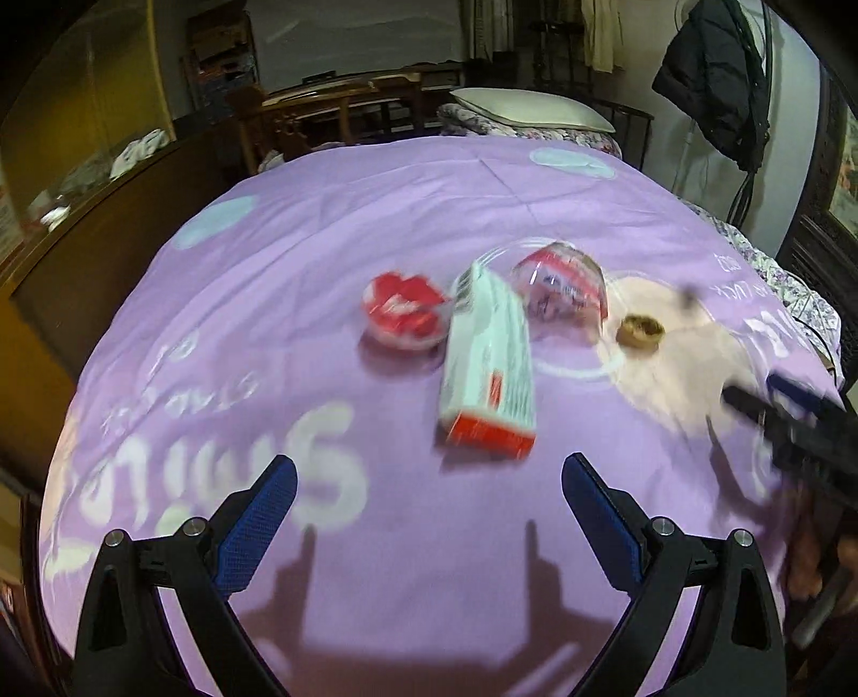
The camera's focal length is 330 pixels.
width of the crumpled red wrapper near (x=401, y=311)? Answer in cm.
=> Close to 4.9 cm.
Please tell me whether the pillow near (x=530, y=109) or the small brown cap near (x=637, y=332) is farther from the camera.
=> My answer is the pillow.
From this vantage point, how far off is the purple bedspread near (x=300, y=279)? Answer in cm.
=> About 26.1 cm from the camera.
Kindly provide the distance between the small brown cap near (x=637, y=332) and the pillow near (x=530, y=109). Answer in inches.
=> About 50.8 in.
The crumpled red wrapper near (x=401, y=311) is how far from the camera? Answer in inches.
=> 7.3 in.
